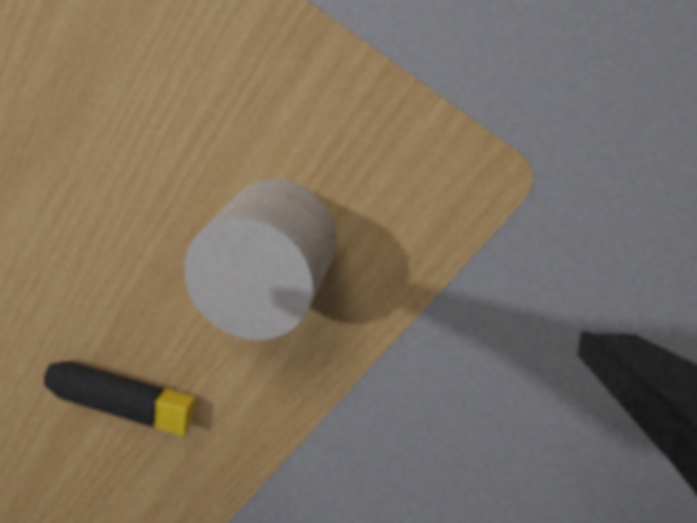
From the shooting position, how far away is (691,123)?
0.172 meters

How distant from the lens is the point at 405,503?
0.763ft

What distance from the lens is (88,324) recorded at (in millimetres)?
228

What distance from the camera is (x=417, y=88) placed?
178mm

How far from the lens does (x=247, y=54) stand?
0.598 ft

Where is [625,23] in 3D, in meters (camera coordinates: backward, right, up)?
(-0.165, 0.061, 0.053)

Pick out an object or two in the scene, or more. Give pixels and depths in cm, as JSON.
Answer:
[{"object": "cylinder", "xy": [262, 260], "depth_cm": 17.2}, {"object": "plug", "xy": [121, 397], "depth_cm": 22.4}]

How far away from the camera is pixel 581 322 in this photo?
197 millimetres

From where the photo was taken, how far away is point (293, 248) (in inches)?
6.65

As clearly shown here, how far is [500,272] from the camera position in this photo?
0.195 metres

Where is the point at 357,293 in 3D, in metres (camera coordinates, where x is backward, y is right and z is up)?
(-0.205, 0.002, -0.009)
